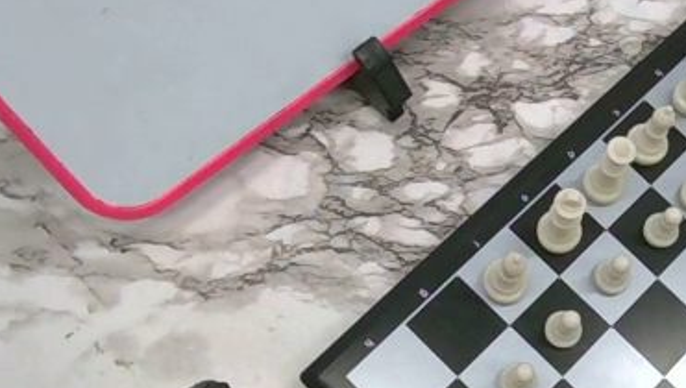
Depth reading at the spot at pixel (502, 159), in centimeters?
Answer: The spot at pixel (502, 159) sits about 38.3 centimetres away.
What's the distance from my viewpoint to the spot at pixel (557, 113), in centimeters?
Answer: Looks like 39.0 centimetres.
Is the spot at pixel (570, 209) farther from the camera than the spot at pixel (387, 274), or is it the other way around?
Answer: The spot at pixel (387, 274) is further away.
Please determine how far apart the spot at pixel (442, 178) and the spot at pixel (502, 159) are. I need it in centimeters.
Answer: It comes to 3.0 centimetres.
